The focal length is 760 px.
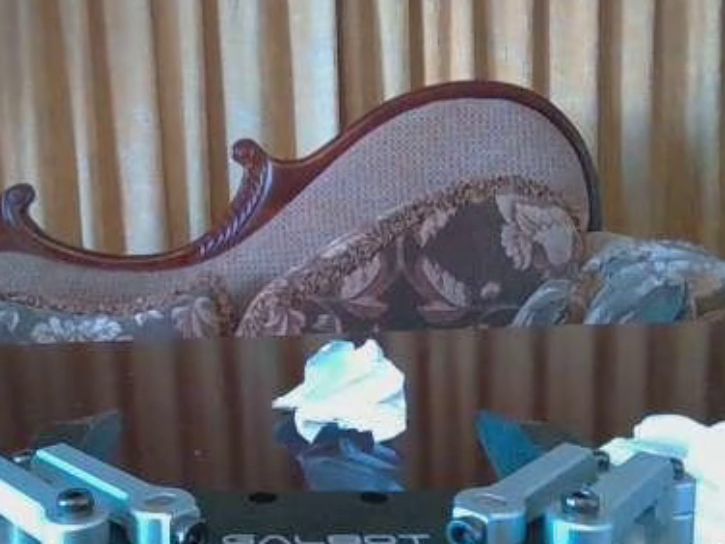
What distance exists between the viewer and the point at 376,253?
154.3 centimetres

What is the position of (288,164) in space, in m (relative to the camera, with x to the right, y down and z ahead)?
(-0.178, -0.256, 1.791)

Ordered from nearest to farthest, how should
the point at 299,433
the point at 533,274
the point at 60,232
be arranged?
the point at 299,433 < the point at 533,274 < the point at 60,232

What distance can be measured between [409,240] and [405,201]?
0.614 feet

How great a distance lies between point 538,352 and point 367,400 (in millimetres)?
209

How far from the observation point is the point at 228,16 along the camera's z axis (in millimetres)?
2189

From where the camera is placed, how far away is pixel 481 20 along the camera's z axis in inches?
90.35

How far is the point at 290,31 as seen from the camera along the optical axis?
7.283ft

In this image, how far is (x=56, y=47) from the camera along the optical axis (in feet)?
7.090

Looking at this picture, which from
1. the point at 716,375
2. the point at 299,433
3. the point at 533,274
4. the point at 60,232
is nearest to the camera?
the point at 299,433

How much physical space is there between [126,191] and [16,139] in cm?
37.5

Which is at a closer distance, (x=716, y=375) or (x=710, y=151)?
(x=716, y=375)

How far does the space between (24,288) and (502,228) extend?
1056 mm

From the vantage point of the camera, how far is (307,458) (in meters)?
0.391

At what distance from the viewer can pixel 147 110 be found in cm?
220.7

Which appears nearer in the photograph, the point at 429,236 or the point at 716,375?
the point at 716,375

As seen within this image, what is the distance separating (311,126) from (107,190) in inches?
26.00

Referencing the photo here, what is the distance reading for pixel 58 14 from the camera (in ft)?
7.040

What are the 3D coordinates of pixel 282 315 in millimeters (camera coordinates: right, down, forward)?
(-162, 87, 1511)

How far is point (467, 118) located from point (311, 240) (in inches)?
17.69

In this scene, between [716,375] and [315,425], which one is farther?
[716,375]

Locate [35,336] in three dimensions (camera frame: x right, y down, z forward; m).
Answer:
(-0.672, 0.134, 1.488)

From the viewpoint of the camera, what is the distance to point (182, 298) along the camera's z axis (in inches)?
62.58
